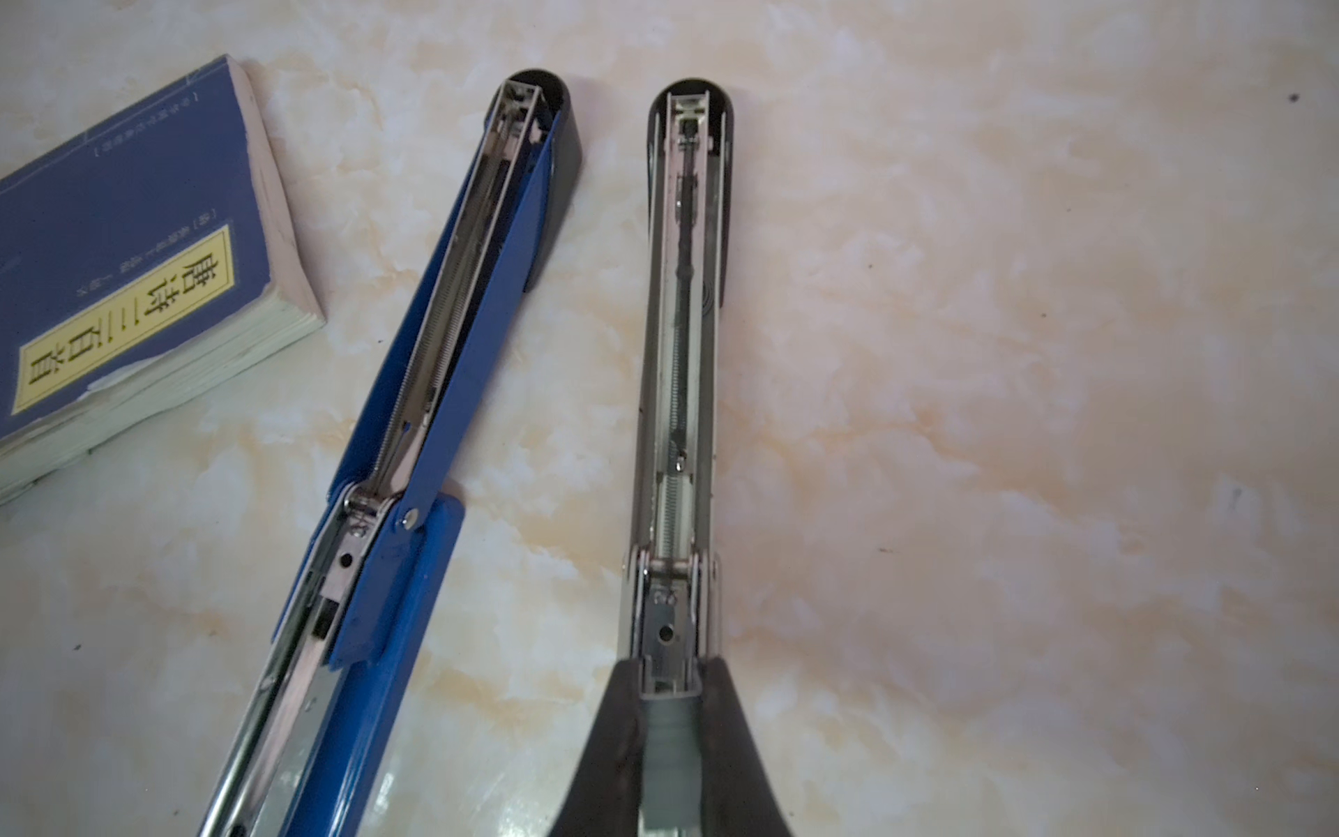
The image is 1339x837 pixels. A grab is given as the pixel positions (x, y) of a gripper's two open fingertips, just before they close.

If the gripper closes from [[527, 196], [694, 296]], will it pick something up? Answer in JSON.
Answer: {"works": false, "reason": "finger_hits_object"}

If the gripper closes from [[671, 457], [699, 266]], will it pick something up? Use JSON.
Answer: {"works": false, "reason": "too_narrow"}

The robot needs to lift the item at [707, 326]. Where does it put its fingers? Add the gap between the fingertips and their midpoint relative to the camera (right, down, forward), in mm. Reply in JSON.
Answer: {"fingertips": [[620, 353], [753, 356]], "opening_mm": 44, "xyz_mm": [6, -20, 156]}

